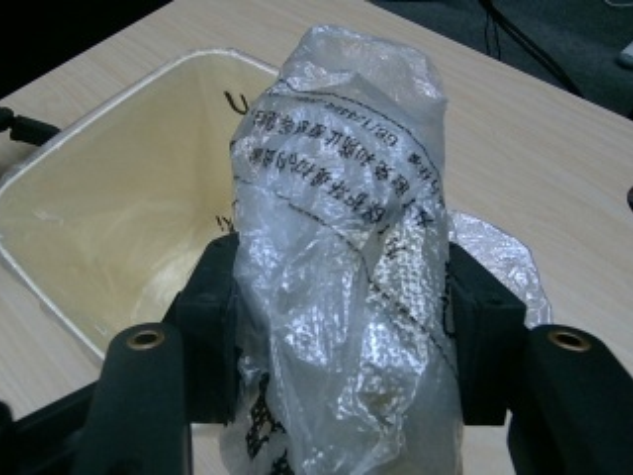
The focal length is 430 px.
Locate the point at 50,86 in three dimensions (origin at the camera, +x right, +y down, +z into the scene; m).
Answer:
(-0.281, -0.160, 0.435)

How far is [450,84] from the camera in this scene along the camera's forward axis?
17.54 inches

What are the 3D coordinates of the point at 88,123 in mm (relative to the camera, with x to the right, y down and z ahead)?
(-117, -58, 212)

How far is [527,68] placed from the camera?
59.50 inches

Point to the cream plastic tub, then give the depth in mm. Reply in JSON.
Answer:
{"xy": [121, 187], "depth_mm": 248}

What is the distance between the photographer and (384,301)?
0.075 metres

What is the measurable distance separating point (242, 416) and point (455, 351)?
40 millimetres

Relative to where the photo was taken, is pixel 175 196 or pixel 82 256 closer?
pixel 82 256

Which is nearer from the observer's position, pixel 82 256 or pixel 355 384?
pixel 355 384

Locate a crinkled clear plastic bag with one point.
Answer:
(349, 246)

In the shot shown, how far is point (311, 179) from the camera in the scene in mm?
82

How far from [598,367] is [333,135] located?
57mm

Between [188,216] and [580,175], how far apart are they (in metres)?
0.335

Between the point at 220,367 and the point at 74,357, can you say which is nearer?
the point at 220,367

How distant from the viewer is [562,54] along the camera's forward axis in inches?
61.07

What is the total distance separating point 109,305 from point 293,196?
9.84 inches

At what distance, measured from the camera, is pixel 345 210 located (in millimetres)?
80

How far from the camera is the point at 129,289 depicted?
29.8 centimetres

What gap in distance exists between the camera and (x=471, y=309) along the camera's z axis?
0.074 meters
